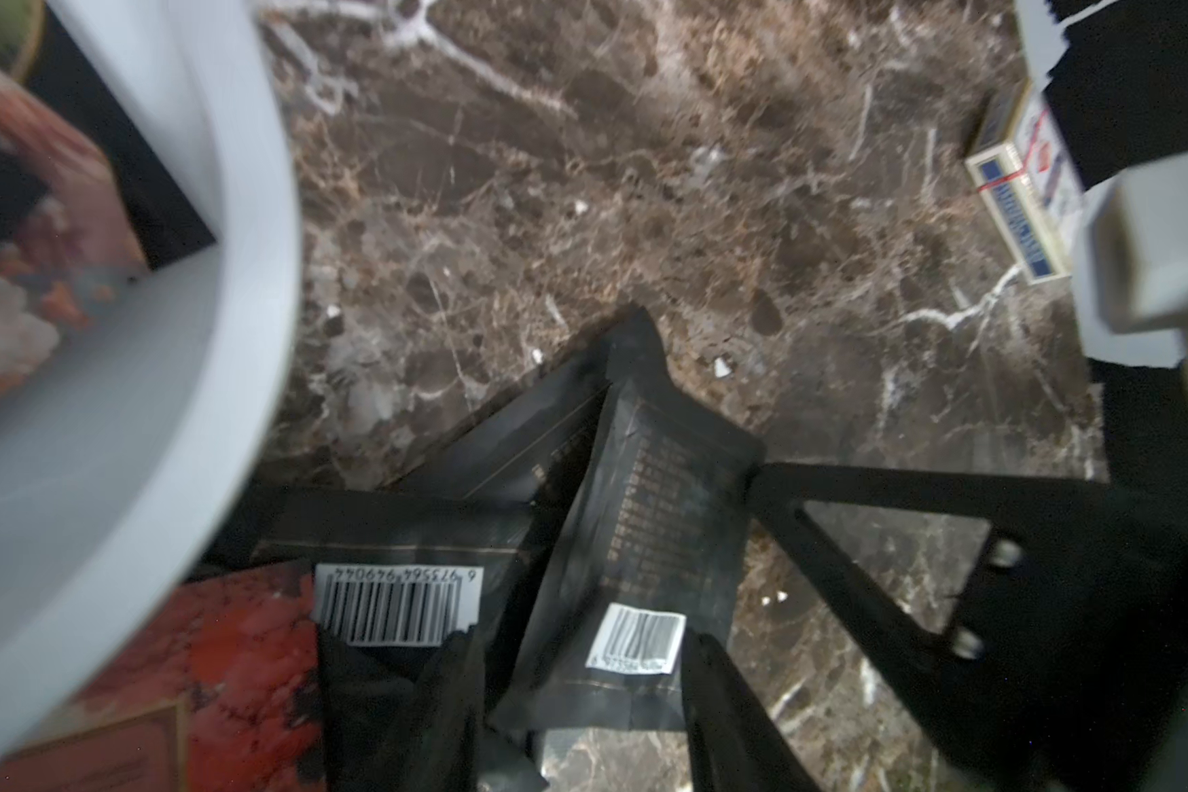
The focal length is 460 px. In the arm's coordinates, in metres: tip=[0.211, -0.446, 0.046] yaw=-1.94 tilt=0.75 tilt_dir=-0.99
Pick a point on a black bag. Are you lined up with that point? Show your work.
Black bag: at (643, 572)
Going straight down, the gripper lands at: (553, 622)
Offset right in the picture ≈ 0.027 m
Offset up in the picture ≈ 0.007 m
Picture right, in the arm's axes = (cos(yaw), sin(yaw)) = (cos(-1.94), sin(-1.94)) = (-0.361, -0.933)
Picture up, in the arm's axes = (-sin(yaw), cos(yaw)) = (0.933, -0.361)
Move = offset right × picture right + offset up × picture up = 0.027 × (-0.361, -0.933) + 0.007 × (0.933, -0.361) = (-0.003, -0.028) m
New position = tip + move = (0.211, -0.446) + (-0.003, -0.028) = (0.208, -0.474) m
Distance to move = √((-0.003)² + (-0.028)²) = 0.028 m
Lined up (within 0.02 m)? 0.028 ≥ 0.02, so no
